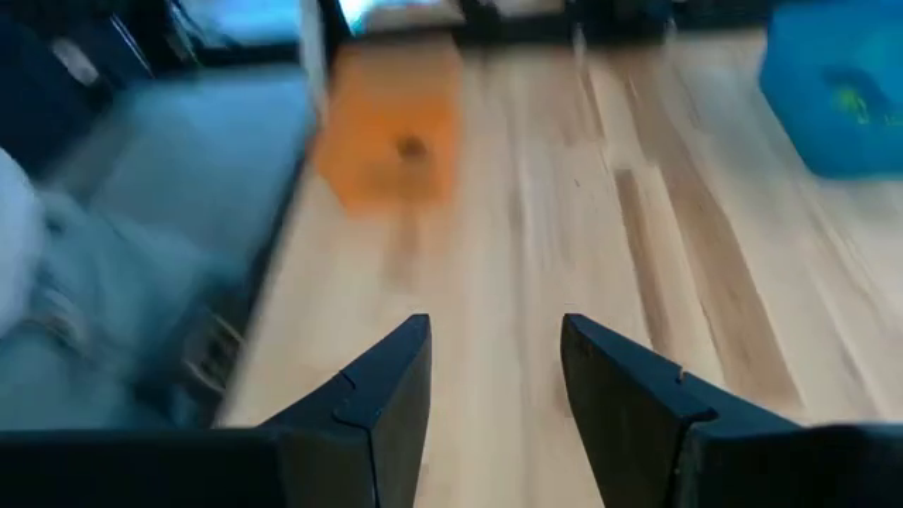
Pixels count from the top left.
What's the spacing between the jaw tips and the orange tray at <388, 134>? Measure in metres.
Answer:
0.440 m
